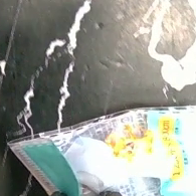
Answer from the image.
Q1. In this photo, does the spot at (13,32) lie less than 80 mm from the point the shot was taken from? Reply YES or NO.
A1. NO.

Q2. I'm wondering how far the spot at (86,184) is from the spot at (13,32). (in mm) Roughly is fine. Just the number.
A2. 61

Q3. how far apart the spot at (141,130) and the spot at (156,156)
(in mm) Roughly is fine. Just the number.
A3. 11

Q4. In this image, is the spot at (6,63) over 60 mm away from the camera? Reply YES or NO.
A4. YES.

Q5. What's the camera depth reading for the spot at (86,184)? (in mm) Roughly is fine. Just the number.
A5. 145

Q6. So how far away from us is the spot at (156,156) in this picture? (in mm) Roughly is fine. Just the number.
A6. 148

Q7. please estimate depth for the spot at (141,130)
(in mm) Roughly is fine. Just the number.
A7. 148

